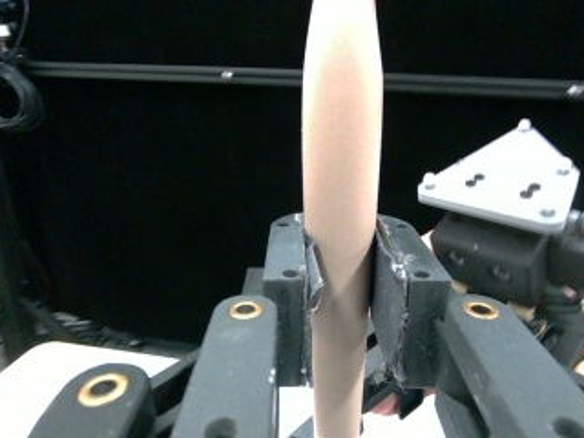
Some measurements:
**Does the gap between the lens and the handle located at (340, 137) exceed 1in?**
Yes.

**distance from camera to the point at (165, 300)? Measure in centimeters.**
130cm.

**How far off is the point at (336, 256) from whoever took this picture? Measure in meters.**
0.09m.

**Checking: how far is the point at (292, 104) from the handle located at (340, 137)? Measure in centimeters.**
98cm.

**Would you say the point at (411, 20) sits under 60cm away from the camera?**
No.

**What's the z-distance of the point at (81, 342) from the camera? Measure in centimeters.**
135cm.

